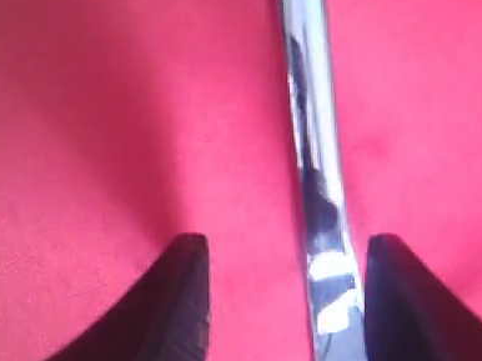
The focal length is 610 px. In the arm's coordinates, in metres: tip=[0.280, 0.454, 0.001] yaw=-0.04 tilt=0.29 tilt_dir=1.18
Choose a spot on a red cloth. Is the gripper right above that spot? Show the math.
Red cloth: pixel (89, 88)
Going straight down, the gripper lands at: (285, 262)
Gap right in the image: about -0.040 m
Gap up in the image: about 0.036 m
Image right, in the arm's axes = (cos(yaw), sin(yaw)) = (cos(-0.04), sin(-0.04)) = (0.999, -0.040)
Image up, in the arm's axes = (-sin(yaw), cos(yaw)) = (0.040, 0.999)
Move = gap right * image right + gap up * image up = -0.040 * (0.999, -0.040) + 0.036 * (0.040, 0.999) = (-0.039, 0.038) m
Goal = tip + move = (0.280, 0.454) + (-0.039, 0.038) = (0.241, 0.492) m
Distance to move = sqrt((-0.039)^2 + 0.038^2) = 0.054 m
Lined up (within 0.02 m)? 0.054 >= 0.02, so no
